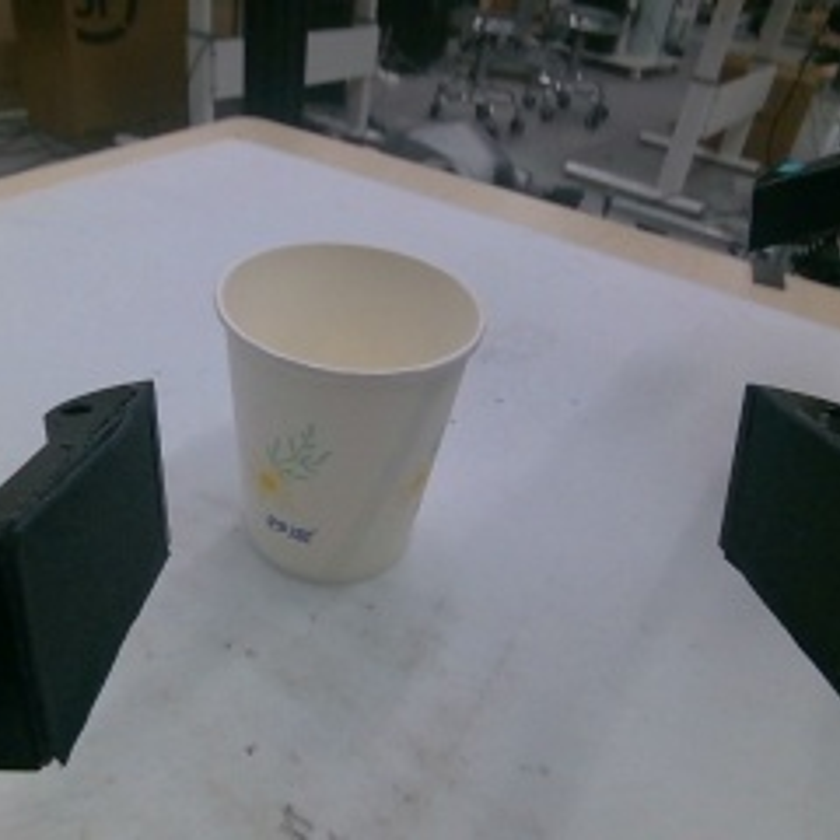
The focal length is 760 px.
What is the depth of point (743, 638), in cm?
22.7
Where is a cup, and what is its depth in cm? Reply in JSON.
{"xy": [355, 323], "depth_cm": 23.2}
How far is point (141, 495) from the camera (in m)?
0.10
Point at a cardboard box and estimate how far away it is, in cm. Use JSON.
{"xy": [103, 47], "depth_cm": 223.7}
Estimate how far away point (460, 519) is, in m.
0.26
